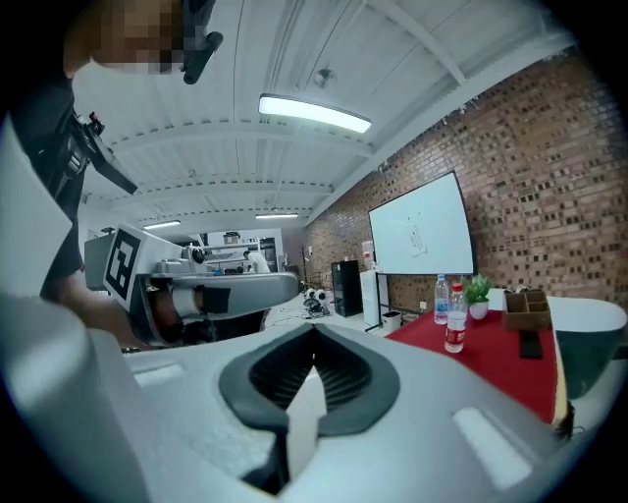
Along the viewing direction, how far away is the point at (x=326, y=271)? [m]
4.13

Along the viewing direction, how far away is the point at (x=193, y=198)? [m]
2.94

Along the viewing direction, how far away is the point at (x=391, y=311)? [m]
2.04

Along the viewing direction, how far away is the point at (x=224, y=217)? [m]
4.11

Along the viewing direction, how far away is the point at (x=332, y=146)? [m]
1.98

